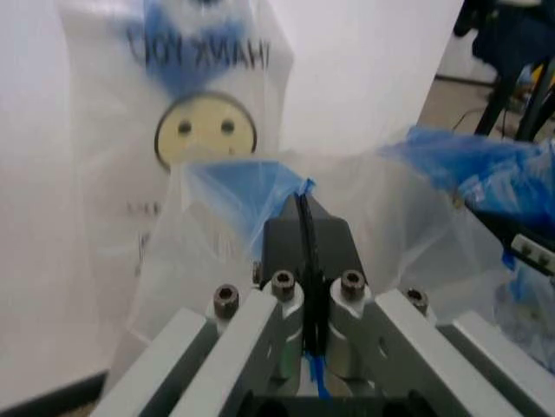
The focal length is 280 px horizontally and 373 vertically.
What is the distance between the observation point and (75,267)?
15.08 inches

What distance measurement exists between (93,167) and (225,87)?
0.17 metres

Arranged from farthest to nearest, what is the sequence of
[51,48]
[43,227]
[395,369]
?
[43,227]
[51,48]
[395,369]

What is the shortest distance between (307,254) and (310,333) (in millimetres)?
21

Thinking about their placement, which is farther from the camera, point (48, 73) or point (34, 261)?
point (34, 261)

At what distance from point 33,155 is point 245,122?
0.805 ft

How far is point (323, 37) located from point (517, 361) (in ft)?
1.36

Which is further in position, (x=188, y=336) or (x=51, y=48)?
(x=51, y=48)

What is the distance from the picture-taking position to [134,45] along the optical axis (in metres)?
0.29

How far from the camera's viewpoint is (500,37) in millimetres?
823

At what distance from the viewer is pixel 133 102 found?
1.041 feet

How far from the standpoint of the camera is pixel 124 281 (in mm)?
431

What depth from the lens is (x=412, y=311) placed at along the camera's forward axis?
0.237 feet

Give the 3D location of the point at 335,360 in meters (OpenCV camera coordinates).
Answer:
(0.020, 0.038, 0.094)

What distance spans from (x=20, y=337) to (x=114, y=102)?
0.971 ft

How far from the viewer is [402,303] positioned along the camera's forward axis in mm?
75

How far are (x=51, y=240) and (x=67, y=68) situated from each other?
6.67 inches

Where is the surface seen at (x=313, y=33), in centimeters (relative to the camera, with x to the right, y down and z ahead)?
(5.5, -19.0, 40.4)

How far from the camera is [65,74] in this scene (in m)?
0.28

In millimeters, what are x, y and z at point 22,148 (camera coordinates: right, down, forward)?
(-268, -49, 296)

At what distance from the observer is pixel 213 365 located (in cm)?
6.3

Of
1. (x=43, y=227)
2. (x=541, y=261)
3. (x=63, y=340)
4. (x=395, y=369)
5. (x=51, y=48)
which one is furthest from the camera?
(x=63, y=340)

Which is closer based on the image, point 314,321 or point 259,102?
point 314,321
